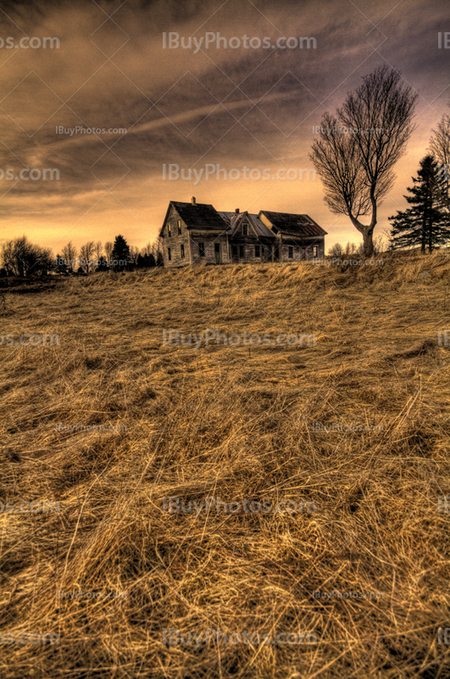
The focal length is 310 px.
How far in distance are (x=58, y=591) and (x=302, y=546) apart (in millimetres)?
1280

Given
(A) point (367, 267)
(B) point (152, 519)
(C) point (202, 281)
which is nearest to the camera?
(B) point (152, 519)

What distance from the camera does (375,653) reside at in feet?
4.17

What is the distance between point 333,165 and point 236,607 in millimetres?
20982

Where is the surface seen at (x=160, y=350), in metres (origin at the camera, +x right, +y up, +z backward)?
(-1.19, -0.21, -5.75)

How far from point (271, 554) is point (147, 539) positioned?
2.32 ft

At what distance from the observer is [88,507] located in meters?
2.10

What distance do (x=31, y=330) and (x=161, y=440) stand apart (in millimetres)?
6023

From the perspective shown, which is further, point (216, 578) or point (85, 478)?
point (85, 478)

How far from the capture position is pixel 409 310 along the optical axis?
7.35 metres

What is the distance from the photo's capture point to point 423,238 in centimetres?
3203

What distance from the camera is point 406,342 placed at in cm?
522

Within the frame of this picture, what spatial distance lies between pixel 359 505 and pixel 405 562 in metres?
0.39

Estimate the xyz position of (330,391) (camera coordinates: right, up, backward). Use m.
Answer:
(1.20, -0.59, -3.54)

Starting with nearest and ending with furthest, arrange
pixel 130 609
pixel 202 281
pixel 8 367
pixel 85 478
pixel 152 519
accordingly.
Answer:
pixel 130 609 < pixel 152 519 < pixel 85 478 < pixel 8 367 < pixel 202 281

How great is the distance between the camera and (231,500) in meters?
2.10

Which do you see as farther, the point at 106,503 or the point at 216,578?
the point at 106,503

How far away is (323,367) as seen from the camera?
14.6 ft

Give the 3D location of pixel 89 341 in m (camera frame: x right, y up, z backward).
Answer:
(-2.71, -0.04, -6.20)

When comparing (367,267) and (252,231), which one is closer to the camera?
(367,267)

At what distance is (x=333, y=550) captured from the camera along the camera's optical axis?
169 cm

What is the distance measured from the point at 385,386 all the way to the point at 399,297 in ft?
19.9

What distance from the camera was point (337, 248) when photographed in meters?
41.9
